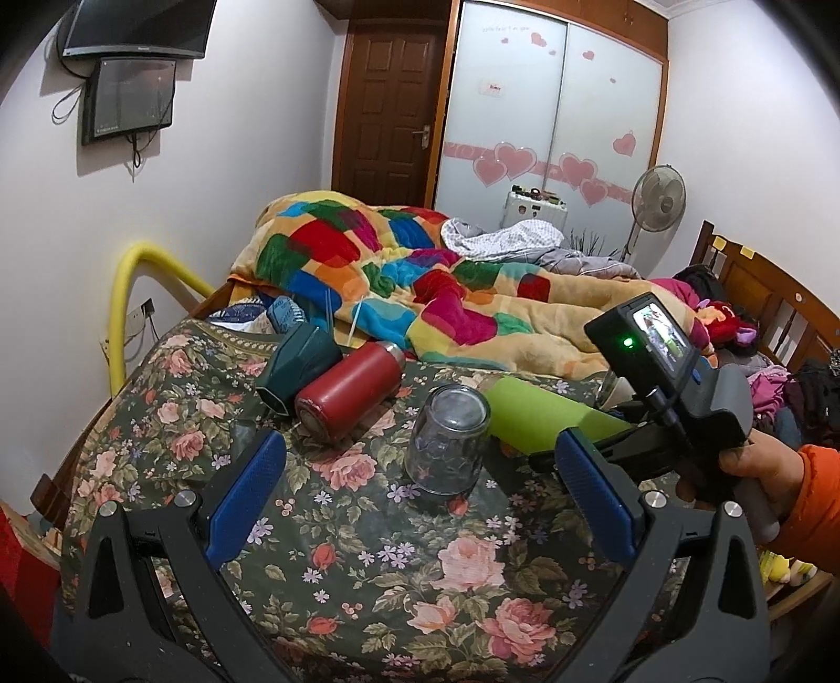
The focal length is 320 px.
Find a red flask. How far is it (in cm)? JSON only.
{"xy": [348, 394], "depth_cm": 29.4}
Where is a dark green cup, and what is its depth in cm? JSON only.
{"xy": [298, 368], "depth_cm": 30.5}
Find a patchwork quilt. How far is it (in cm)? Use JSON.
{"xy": [398, 278], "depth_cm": 81.4}
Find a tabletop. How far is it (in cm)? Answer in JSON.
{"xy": [367, 551], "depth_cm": 21.7}
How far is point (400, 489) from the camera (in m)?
0.27
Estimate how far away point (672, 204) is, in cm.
130.0
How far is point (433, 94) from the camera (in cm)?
207.4
